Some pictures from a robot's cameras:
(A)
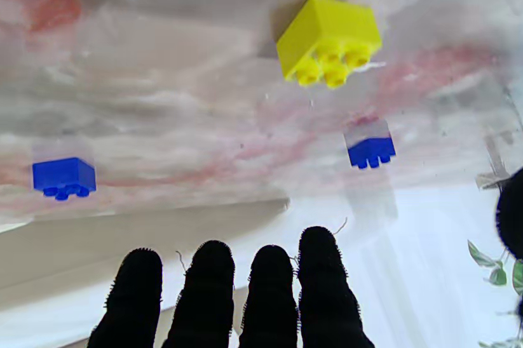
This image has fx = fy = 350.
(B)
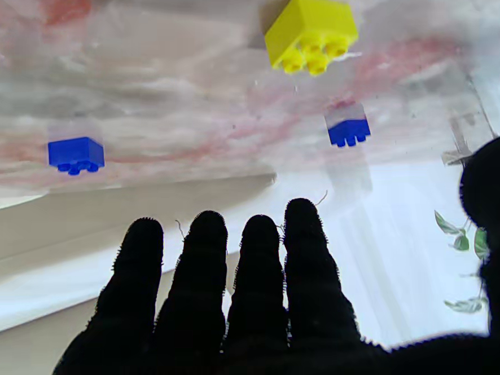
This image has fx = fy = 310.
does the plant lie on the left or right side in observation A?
Right
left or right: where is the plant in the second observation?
Right
